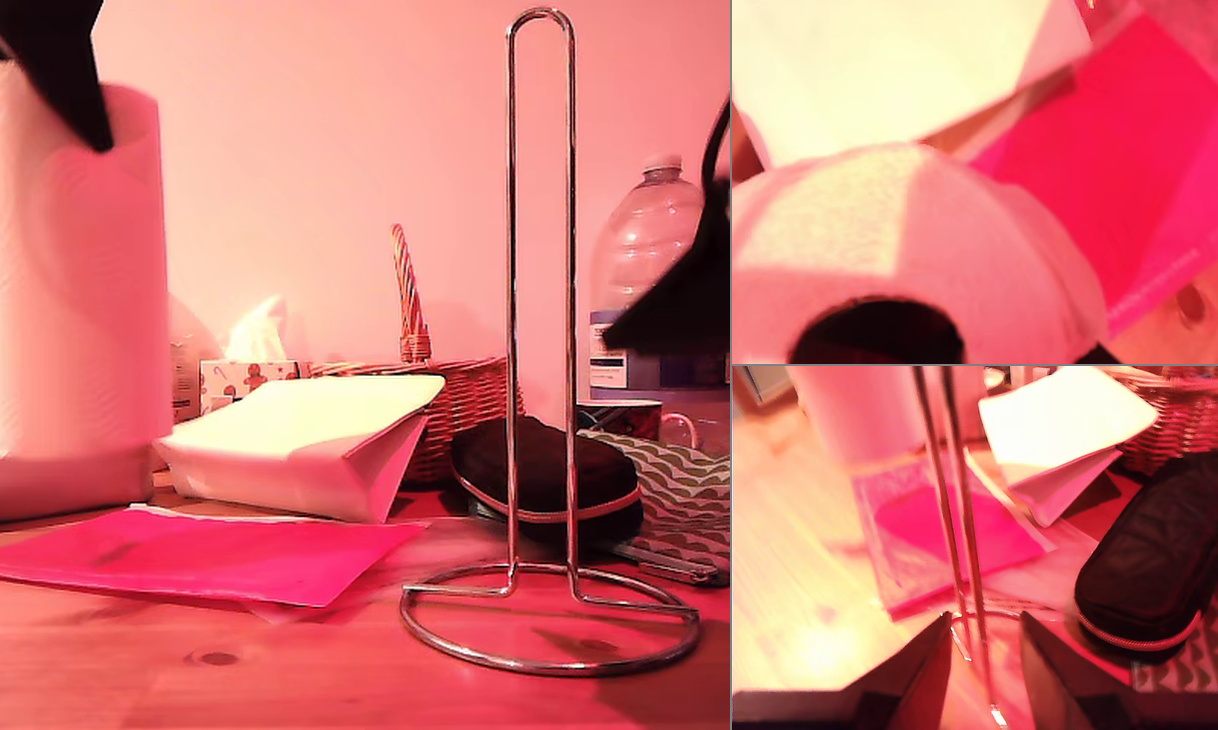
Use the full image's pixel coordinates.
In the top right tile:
Camera-to-paper towel roll at pixel (901,247) range? Give it in centimetres. Digits only.
=> 10.2
Give me the depth of the spot at (964,21). Give it in centimetres. Digits only.
=> 34.1
How far from the camera would you say the spot at (1217,345) is? Give it in centimetres. Digits only.
=> 34.2
What's the distance to the spot at (883,200) from the camera position? Give it in centimetres. Digits only.
=> 10.5
